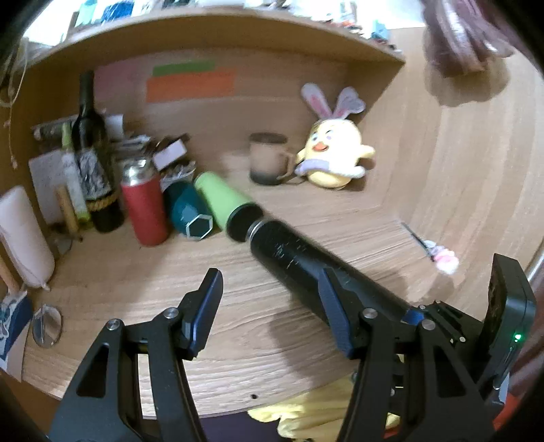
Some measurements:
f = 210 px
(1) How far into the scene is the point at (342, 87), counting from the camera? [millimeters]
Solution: 492 mm
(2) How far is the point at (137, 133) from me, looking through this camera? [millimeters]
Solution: 394 mm
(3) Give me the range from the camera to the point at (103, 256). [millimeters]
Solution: 256 mm
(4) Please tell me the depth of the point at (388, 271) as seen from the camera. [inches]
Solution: 11.0 in
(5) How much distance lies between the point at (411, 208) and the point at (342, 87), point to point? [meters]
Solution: 0.391 m
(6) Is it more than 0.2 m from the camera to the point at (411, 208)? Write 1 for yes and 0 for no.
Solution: 1
